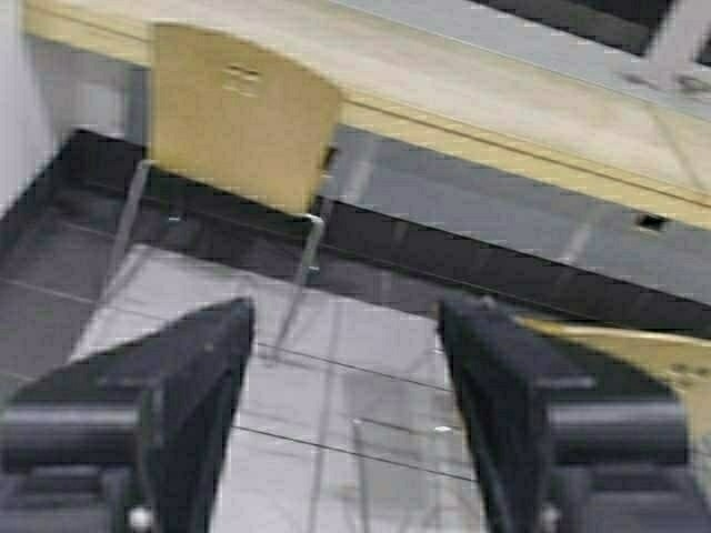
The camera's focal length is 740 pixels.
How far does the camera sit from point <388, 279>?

7.5 ft

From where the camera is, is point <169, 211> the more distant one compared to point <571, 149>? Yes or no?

yes

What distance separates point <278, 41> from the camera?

5.4 ft

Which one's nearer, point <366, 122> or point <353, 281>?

point <366, 122>

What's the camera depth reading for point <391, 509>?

5.4 ft

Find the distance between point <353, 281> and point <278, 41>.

2.6 ft

